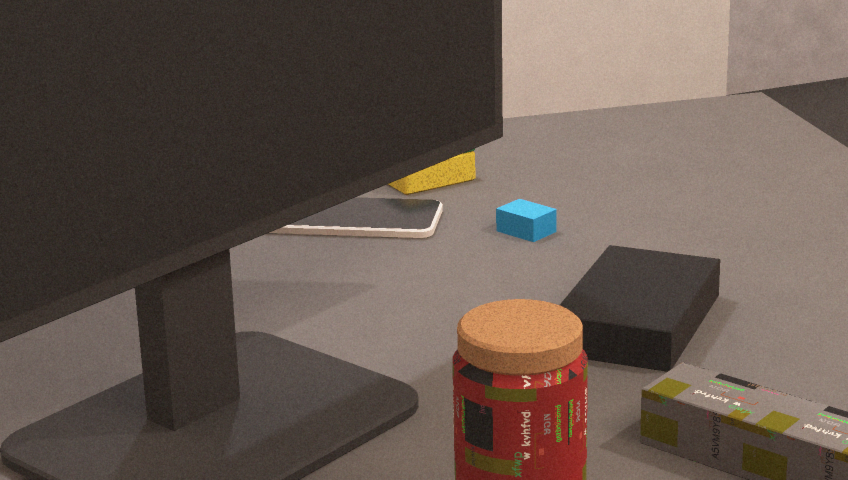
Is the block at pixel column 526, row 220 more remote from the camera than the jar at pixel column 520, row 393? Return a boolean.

True

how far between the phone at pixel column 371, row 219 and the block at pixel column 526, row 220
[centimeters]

12.6 centimetres.

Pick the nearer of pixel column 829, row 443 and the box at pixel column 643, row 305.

Pixel column 829, row 443.

